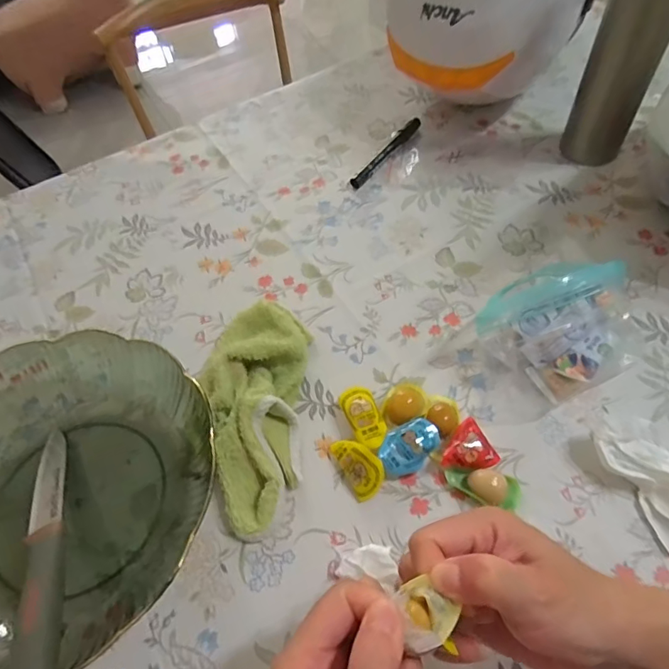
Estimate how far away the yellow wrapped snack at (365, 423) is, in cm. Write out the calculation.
Edge pixels: (346, 390), (376, 452)
Actual size across the view ≈ 5.5 cm
Size in pixels = √((376 - 346)² + (452 - 390)²) = 69 px
Focal length ≈ 470 px
Distance from the camera = focal length · actual size / size in pixels = 470 · 5.5 / 69 = 37.5 cm
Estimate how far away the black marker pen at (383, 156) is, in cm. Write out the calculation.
Edge pixels: (419, 118), (351, 187)
Actual size across the view ≈ 11.4 cm
Size in pixels = √((419 - 351)² + (187 - 118)²) = 97 px
Distance from the camera = focal length · actual size / size in pixels = 470 · 11.4 / 97 = 55.2 cm
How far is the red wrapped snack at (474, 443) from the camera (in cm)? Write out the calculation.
Edge pixels: (441, 457), (500, 457)
Actual size across the view ≈ 4.5 cm
Size in pixels = 500 - 441 = 59 px
Distance from the camera = focal length · actual size / size in pixels = 470 · 4.5 / 59 = 35.8 cm
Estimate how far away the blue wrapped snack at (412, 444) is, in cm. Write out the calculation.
Edge pixels: (380, 461), (439, 431)
Actual size across the view ≈ 5.0 cm
Size in pixels = √((439 - 380)² + (461 - 431)²) = 66 px
Distance from the camera = focal length · actual size / size in pixels = 470 · 5.0 / 66 = 35.6 cm
